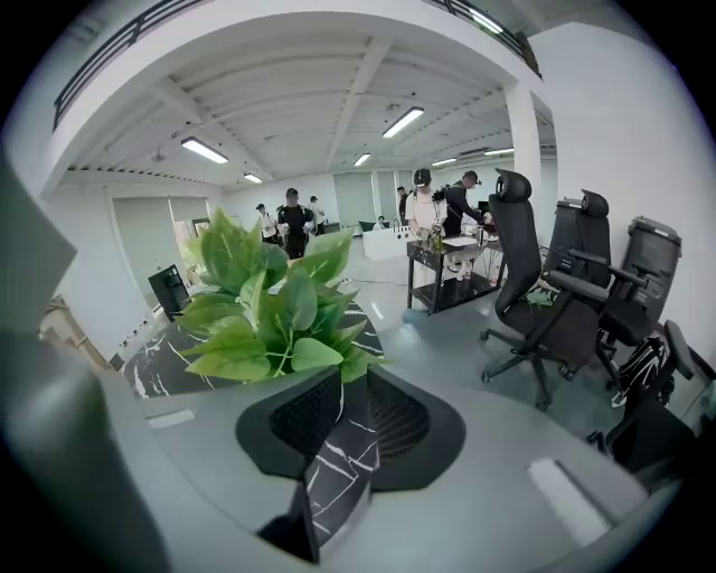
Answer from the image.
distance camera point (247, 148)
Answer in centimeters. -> Roughly 251.1 cm.
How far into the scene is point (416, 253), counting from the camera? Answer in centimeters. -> Estimated at 149.3 cm.
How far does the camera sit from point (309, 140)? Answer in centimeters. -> About 293.4 cm from the camera.
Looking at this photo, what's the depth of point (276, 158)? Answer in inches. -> Close to 136.4 in.
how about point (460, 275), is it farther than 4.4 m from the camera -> No.
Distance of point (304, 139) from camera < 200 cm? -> No.
